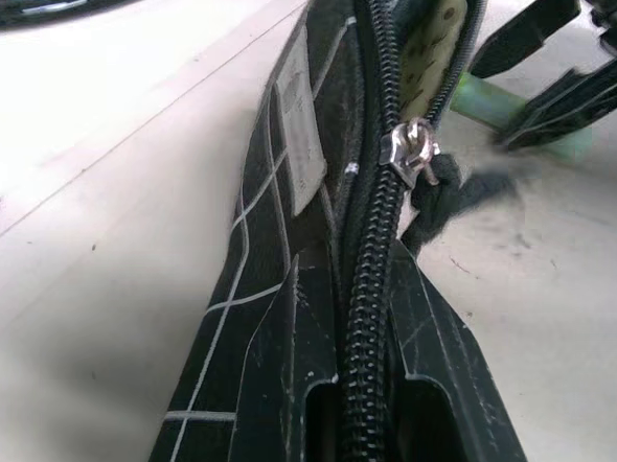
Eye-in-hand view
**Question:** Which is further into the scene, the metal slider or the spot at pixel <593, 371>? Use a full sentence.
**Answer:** Seen from the camera, of the metal slider and the spot at pixel <593, 371> the further one is the spot at pixel <593, 371>.

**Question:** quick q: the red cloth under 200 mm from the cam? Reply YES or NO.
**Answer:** I don't see the red cloth anywhere in the frame.

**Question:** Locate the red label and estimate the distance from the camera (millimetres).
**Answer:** I can't answer that: there isn't a red label in the photo.

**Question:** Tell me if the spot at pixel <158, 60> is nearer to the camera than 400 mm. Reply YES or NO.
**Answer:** YES

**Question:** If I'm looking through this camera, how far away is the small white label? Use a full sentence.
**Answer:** Measured from the camera, the small white label is 111 mm away.

